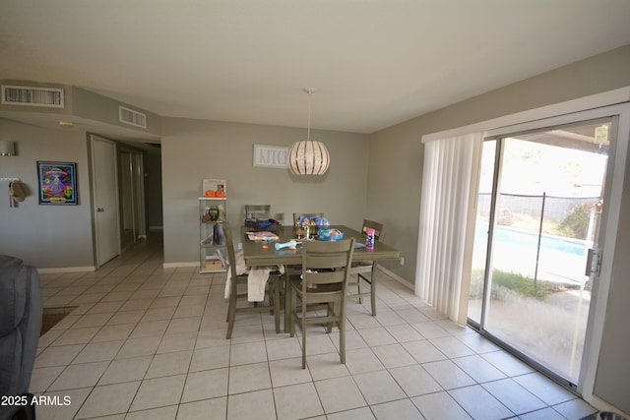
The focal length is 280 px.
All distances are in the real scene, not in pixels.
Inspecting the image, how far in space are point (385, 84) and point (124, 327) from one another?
3453 mm

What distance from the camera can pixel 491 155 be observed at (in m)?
2.80

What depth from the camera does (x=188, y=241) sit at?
4.57m

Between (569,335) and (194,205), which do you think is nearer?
(569,335)

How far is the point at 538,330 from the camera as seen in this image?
2449 mm

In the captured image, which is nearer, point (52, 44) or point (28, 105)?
point (52, 44)

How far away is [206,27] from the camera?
68.1 inches

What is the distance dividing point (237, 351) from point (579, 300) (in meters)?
2.76

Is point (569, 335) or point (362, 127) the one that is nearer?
point (569, 335)

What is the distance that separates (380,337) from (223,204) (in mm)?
3134

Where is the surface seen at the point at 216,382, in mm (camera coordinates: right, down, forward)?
(-721, 1256, 2016)

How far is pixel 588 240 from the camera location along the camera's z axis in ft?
6.72

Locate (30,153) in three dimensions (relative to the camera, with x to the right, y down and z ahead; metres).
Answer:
(-3.92, -0.77, 3.80)

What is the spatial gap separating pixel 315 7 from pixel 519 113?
1.95m

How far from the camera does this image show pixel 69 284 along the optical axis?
3.67 m

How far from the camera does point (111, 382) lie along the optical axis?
1.98 metres

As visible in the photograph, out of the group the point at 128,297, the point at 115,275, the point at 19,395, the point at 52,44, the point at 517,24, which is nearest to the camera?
the point at 19,395

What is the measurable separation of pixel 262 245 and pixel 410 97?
2.24 metres

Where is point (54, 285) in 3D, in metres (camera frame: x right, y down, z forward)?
(-3.42, 0.99, 3.63)

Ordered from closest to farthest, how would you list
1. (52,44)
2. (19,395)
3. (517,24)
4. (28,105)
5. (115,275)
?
1. (19,395)
2. (517,24)
3. (52,44)
4. (28,105)
5. (115,275)

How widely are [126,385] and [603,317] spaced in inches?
131

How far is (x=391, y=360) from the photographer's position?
232 cm

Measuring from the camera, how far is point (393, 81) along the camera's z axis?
255cm
